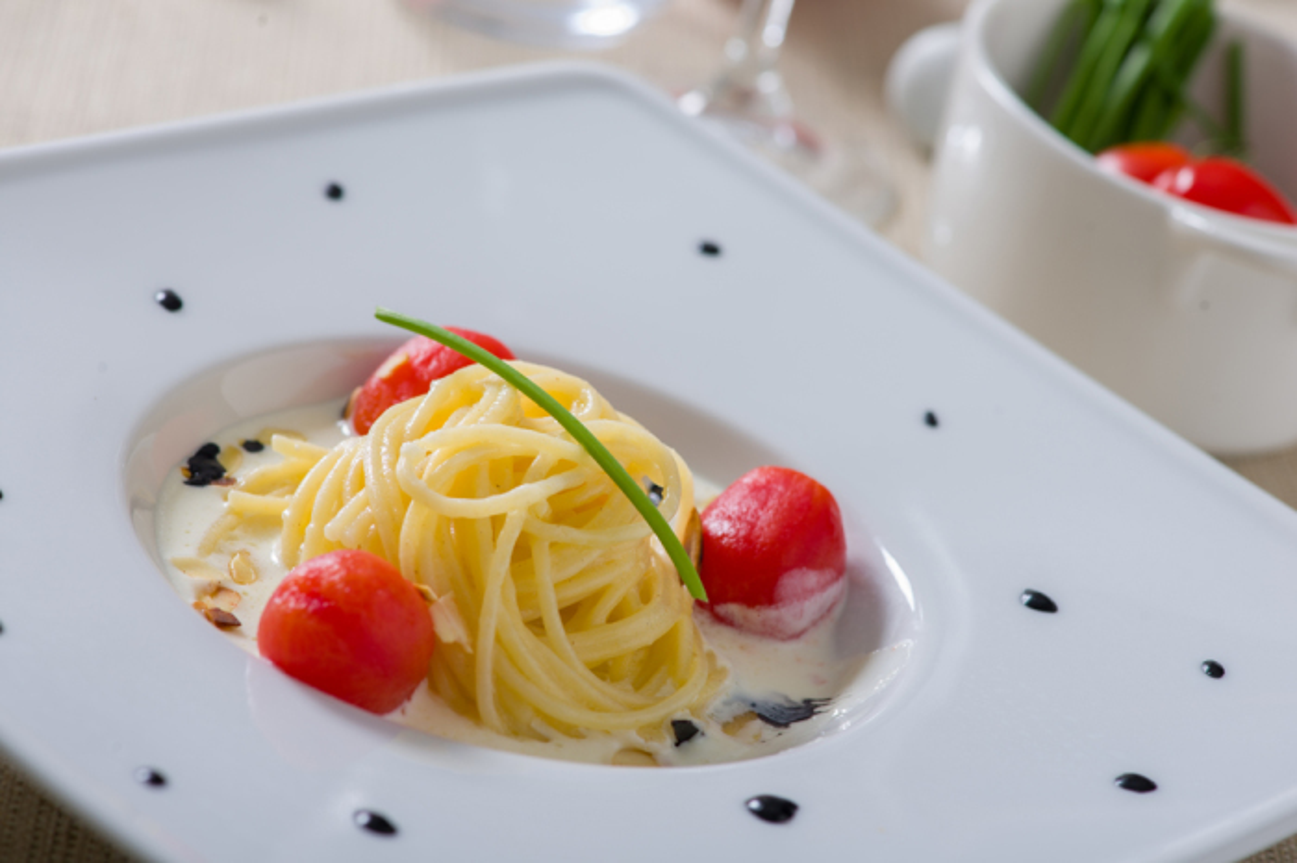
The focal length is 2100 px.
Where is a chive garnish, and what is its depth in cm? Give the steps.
Position in the image: (571, 428)
Edge pixels: (378, 310), (705, 591)
Span in the image = sqrt((705 - 378)^2 + (591 - 310)^2) = 431 px
True span ≈ 7.0 cm
Distance from the camera = focal length * true span / span in the image = 2100 * 7.0 / 431 = 34.1 cm
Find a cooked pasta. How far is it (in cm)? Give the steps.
Position in the image: (510, 552)
Edge pixels: (277, 437), (717, 686)
Span in the image = sqrt((717 - 277)^2 + (686 - 437)^2) = 506 px
True span ≈ 8.7 cm
Distance from the camera = focal length * true span / span in the image = 2100 * 8.7 / 506 = 36.1 cm
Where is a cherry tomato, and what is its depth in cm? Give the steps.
Position in the image: (349, 630)
Edge pixels: (273, 593), (427, 667)
Span in the image = sqrt((427 - 273)^2 + (667 - 593)^2) = 171 px
True span ≈ 2.6 cm
Distance from the camera = focal length * true span / span in the image = 2100 * 2.6 / 171 = 31.9 cm
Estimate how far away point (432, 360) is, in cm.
38.6
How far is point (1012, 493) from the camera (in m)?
0.389
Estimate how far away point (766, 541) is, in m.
0.369
